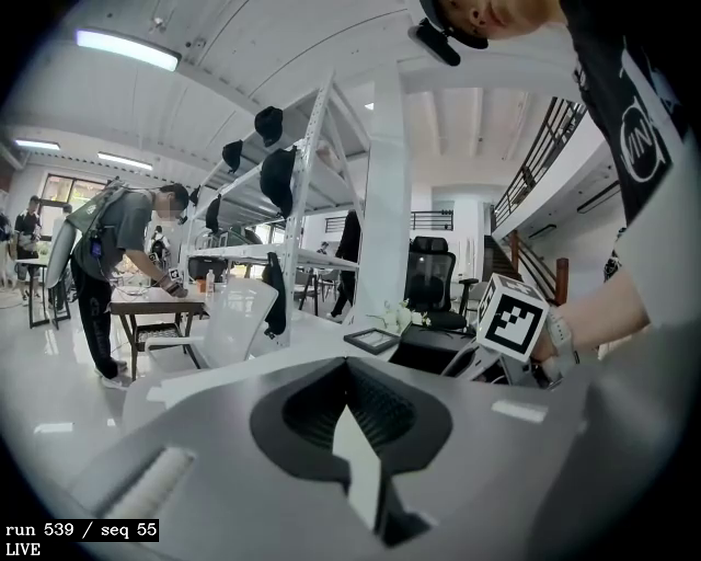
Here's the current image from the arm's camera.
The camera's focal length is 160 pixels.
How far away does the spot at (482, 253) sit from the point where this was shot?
about 218.8cm
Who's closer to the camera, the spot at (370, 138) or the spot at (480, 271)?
the spot at (370, 138)
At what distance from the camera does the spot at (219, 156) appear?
about 223.5cm
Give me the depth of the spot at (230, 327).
about 47.5cm
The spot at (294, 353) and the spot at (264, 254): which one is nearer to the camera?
the spot at (294, 353)
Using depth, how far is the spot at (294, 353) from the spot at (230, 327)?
about 30.1cm
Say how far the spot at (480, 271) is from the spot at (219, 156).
about 504.0cm
